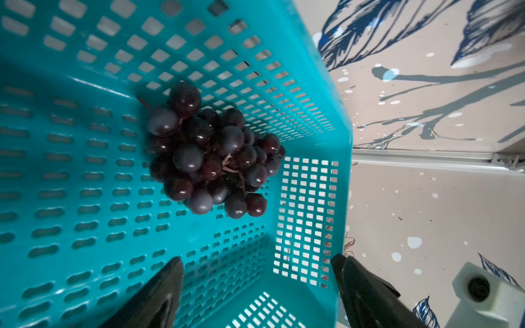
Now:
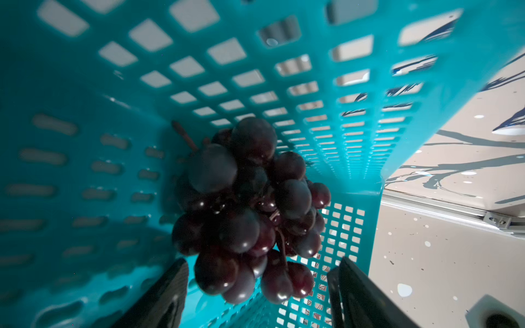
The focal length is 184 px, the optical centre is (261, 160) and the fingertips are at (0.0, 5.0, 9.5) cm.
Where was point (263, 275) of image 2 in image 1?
[224, 201]
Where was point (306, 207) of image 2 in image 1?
[238, 143]
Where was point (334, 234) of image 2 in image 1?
[314, 186]
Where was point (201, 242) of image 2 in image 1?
[167, 173]
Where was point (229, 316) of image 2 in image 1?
[221, 248]
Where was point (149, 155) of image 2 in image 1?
[126, 121]
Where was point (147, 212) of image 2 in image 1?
[132, 157]
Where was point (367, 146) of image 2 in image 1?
[290, 98]
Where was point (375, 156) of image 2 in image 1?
[309, 107]
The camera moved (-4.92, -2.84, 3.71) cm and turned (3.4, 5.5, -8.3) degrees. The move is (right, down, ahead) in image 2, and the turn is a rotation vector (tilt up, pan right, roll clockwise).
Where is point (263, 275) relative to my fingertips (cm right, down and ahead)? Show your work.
Same point in image 1: (224, 201)
Lens distortion: small
With the camera's turn undone = (224, 201) rotated by (-3.4, -5.5, 8.3) degrees = (198, 206)
Shift in y = 206 - 275 = -69 px
Pixels from centre = 206 - 160 = 46 px
Depth = (focal length * move down - pixels from centre * move ahead) / shift = (184 * (-2.84) - 46 * 3.71) / (-69) = (-522.56 - 170.66) / (-69) = -693.22 / (-69) = 10.0 cm
Right of the camera ≈ 0.1 cm
Down from the camera ≈ 5.8 cm
From the fingertips = (right, down, depth) - fingertips = (0.1, 5.8, 10.0) - (0.0, 5.0, 9.5) = (0.1, 0.8, 0.5) cm
Between the fingers? maybe
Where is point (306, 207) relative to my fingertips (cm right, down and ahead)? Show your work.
Same point in image 1: (238, 143)
Lens distortion: small
With the camera's turn undone = (238, 143) rotated by (-3.4, -5.5, 8.3) degrees = (222, 149)
Shift in x = 222 - 306 = -84 px
Pixels from centre = 222 - 261 = -39 px
Depth = (focal length * move right - pixels from centre * move ahead) / shift = (184 * (-4.92) - (-39) * 3.71) / (-84) = (-905.28 - (-144.69)) / (-84) = -760.59 / (-84) = 9.1 cm
Right of the camera = (x - centre x) * depth / focal length = (306 - 261) * 9.1 / 184 = 2.2 cm
Down from the camera = (y - centre y) * depth / focal length = (207 - 160) * 9.1 / 184 = 2.3 cm
From the fingertips = (right, down, depth) - fingertips = (2.2, 2.3, 9.1) - (0.0, 5.0, 9.5) = (2.2, -2.7, -0.4) cm
Between the fingers? no
